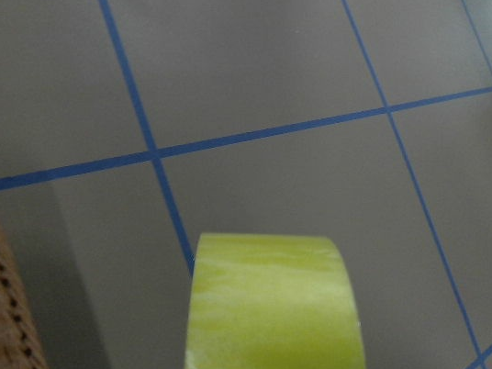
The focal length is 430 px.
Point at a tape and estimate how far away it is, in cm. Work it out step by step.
Pixel: (273, 336)
Endpoints: (189, 317), (357, 317)
Size in the image = 357 - 189 = 168 px
True size ≈ 5.1 cm
Distance = focal length × true size / size in the image = 430 × 5.1 / 168 = 13.1 cm
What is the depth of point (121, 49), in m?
0.444
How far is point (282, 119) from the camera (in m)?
0.538
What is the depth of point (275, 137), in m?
0.525
